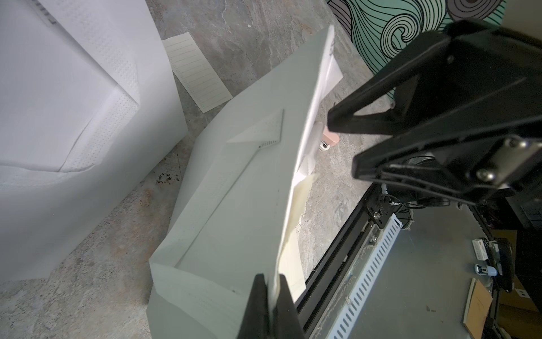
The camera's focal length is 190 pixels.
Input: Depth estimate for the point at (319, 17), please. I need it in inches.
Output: 21.6 in.
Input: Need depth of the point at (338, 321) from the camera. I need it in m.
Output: 0.353 m.
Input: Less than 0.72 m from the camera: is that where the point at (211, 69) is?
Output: Yes.
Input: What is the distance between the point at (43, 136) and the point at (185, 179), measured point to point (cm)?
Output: 15.0 cm.
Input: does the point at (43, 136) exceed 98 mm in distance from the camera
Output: Yes.
